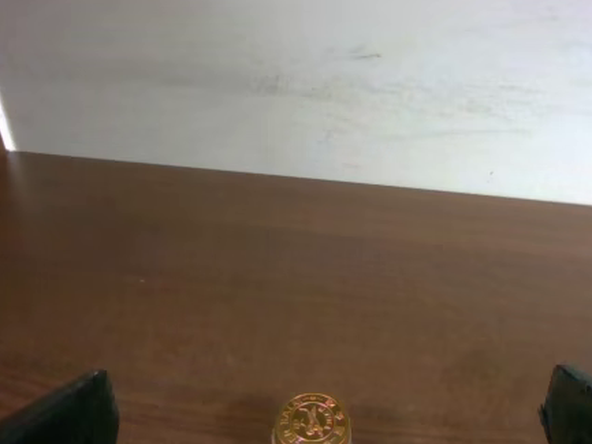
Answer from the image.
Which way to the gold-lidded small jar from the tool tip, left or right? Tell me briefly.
Left, judging by the image.
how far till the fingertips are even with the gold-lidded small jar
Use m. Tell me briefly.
Roughly 0.089 meters ahead of the tips.
